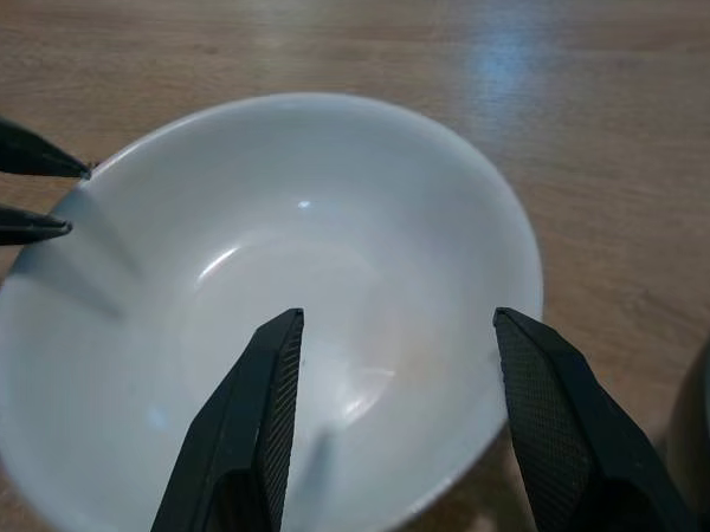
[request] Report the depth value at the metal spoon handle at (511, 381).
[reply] no metal spoon handle visible
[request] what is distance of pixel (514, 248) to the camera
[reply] 0.14 metres
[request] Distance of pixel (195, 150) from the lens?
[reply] 0.18 metres
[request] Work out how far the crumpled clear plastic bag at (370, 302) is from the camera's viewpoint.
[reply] not in the image
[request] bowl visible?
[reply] yes
